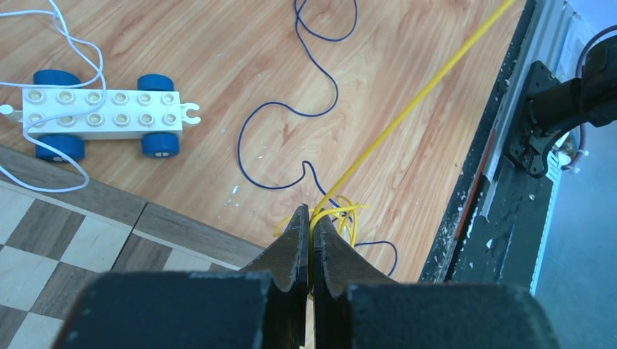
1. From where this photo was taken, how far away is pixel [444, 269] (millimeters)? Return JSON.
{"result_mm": 357}
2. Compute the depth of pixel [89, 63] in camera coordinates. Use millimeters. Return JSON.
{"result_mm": 225}
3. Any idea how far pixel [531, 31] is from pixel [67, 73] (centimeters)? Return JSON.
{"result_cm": 65.3}
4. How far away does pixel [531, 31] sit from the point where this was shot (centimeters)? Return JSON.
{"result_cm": 53.2}
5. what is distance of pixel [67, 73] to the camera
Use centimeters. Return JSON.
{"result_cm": 22.0}
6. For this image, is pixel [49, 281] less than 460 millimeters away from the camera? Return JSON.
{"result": true}
